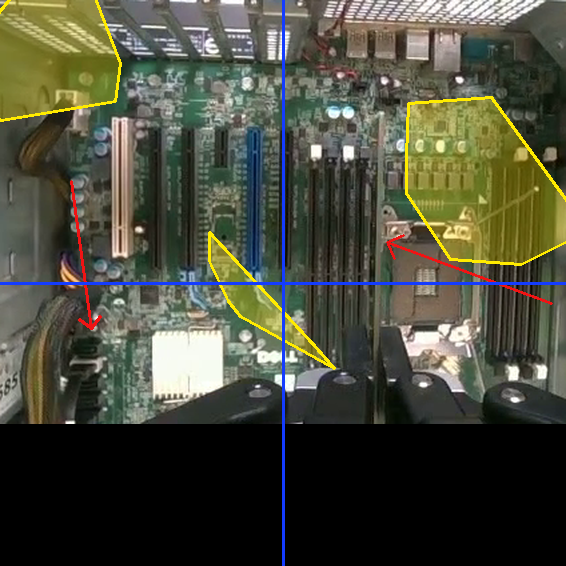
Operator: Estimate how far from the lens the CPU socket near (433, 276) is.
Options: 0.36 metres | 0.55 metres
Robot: 0.36 metres
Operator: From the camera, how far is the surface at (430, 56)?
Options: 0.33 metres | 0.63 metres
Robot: 0.33 metres
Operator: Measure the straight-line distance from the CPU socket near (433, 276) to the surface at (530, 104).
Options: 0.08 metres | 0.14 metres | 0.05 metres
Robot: 0.14 metres
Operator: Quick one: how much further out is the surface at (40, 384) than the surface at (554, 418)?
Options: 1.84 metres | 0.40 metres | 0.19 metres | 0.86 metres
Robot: 0.19 metres
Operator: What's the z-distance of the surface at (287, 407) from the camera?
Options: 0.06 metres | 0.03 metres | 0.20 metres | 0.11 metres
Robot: 0.11 metres
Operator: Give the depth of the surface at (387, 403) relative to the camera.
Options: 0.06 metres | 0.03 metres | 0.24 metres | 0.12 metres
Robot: 0.12 metres
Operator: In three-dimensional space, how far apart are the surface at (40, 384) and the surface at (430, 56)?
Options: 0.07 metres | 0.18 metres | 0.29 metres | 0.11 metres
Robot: 0.29 metres
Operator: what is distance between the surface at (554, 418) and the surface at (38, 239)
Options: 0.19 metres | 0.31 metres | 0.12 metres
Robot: 0.31 metres
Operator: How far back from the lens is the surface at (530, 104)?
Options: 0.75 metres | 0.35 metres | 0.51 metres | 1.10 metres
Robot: 0.35 metres
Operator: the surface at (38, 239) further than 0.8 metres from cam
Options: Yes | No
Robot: No
